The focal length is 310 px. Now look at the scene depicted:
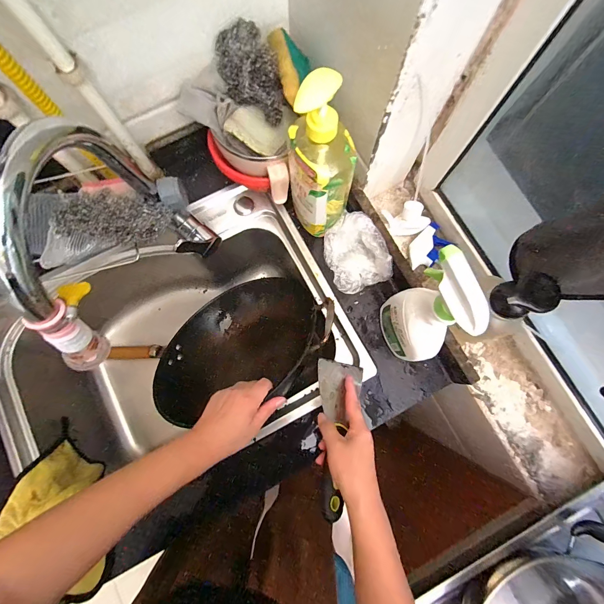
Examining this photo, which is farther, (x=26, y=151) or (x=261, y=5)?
(x=261, y=5)

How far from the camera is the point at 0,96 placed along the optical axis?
360mm

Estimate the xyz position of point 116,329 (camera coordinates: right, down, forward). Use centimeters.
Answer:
(-41.4, 6.0, 68.3)

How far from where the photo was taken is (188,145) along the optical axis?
0.553 meters

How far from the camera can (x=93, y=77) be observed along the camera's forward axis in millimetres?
407

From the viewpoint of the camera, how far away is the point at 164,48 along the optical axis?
16.50 inches

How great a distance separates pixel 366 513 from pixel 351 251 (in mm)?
380

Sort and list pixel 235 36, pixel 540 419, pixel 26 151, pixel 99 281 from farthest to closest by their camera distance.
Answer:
1. pixel 99 281
2. pixel 540 419
3. pixel 235 36
4. pixel 26 151

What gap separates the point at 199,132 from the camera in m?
0.542

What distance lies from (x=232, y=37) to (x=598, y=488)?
796 millimetres

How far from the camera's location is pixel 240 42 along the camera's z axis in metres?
0.410

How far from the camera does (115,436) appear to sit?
61.4 cm

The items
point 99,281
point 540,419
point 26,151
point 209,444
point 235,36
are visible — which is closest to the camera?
point 26,151

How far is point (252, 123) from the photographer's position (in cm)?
48.6

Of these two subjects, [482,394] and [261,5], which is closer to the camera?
[261,5]

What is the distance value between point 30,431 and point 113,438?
0.440ft

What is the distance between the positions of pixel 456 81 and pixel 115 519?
1.993ft

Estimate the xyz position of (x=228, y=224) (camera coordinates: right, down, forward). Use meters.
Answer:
(-0.135, -0.145, 0.567)

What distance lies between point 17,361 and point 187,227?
39.2 centimetres

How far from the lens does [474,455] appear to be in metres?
0.601

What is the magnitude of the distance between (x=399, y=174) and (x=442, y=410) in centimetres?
51.5

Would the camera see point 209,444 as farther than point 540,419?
No

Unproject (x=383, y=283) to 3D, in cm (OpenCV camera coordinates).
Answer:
(14.0, -3.3, 52.9)
